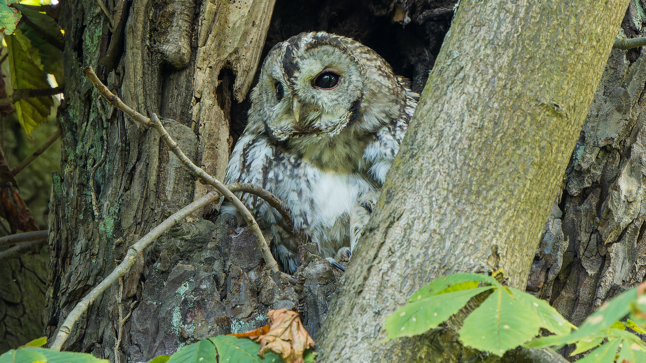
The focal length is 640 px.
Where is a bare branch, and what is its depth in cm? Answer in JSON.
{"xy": [189, 165], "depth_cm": 62.7}
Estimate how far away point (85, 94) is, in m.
0.860
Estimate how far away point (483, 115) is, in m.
0.536
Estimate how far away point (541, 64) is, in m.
0.542
